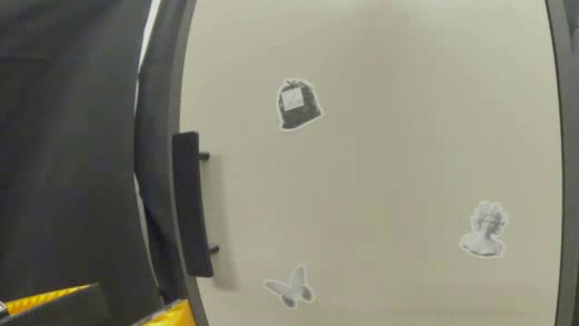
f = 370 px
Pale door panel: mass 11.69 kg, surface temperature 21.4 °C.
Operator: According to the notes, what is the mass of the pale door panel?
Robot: The pale door panel has a mass of 11.69 kg.
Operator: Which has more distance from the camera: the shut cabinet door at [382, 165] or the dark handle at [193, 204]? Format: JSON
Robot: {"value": "dark handle"}
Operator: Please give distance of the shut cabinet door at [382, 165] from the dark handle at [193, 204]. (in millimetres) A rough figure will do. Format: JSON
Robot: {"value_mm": 181}
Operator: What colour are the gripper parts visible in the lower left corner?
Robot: They are yellow-orange and black.
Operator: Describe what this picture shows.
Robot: A pale panel with a dark frame carries a handle and three grey stickers, with dark fabric to the left and yellow-orange gripper parts at the lower left.
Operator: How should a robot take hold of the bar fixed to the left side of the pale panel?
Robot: It should close its fingers around the bar, using the gap behind it, and pull steadily.
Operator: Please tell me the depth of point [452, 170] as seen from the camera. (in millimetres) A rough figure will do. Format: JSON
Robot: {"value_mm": 266}
